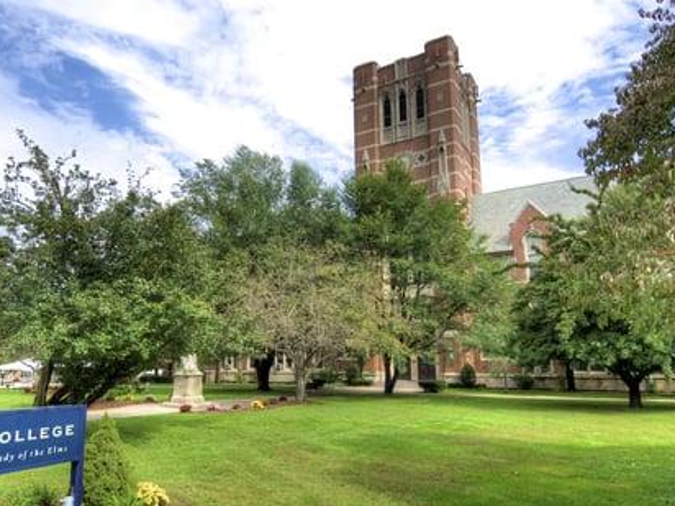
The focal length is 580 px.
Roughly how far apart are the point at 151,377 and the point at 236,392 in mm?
19606

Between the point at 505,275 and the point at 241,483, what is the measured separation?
2503cm

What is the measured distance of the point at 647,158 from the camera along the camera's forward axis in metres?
7.17

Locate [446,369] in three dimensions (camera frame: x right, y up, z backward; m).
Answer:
(8.14, -8.83, -44.58)

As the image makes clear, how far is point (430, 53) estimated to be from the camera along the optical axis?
5335cm

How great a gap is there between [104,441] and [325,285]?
61.0 feet

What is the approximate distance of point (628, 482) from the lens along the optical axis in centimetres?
916

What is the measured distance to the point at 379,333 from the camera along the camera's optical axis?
2464cm

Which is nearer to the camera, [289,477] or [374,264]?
[289,477]

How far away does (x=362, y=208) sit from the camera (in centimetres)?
3332

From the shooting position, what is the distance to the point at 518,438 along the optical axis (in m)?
13.8

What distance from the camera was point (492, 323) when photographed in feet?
95.2

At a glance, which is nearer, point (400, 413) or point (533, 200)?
point (400, 413)

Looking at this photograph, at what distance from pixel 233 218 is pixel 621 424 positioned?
2158 centimetres

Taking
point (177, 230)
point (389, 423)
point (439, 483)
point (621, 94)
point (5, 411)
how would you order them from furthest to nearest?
point (389, 423) > point (177, 230) > point (439, 483) > point (621, 94) > point (5, 411)

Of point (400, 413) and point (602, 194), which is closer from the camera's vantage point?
point (602, 194)

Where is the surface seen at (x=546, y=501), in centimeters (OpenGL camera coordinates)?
(273, -328, -783)

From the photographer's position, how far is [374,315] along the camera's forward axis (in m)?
25.2

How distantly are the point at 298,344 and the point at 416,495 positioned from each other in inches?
624

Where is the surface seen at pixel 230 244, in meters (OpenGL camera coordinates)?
(-5.70, 0.43, -30.20)

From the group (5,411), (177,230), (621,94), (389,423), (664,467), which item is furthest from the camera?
(389,423)

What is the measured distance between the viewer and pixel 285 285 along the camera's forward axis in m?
24.7

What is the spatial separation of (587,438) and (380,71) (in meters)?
47.4
